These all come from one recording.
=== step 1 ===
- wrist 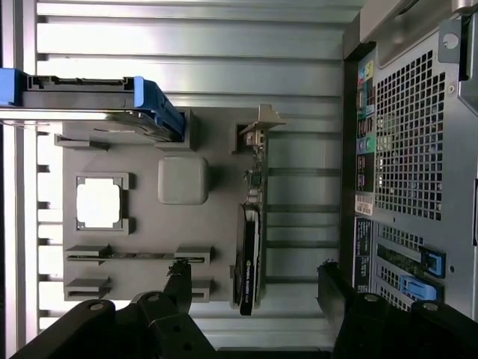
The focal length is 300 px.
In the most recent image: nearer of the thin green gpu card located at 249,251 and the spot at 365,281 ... thin green gpu card located at 249,251
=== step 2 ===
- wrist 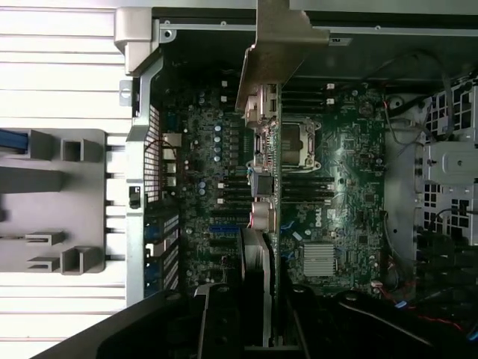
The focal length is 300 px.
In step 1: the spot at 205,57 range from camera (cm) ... 31.6
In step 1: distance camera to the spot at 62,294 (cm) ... 32.4
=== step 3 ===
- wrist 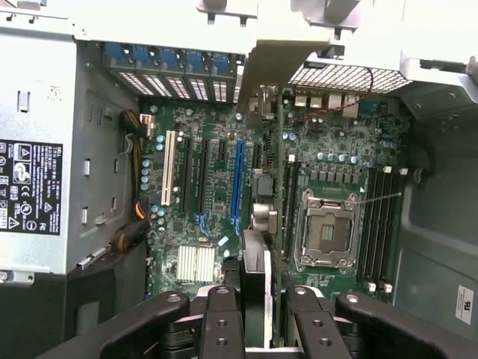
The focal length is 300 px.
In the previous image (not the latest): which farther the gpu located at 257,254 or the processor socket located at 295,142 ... processor socket
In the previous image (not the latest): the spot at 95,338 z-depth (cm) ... 7.6
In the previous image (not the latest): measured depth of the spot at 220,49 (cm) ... 31.5
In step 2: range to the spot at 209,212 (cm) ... 40.8
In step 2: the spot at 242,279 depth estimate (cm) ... 12.5
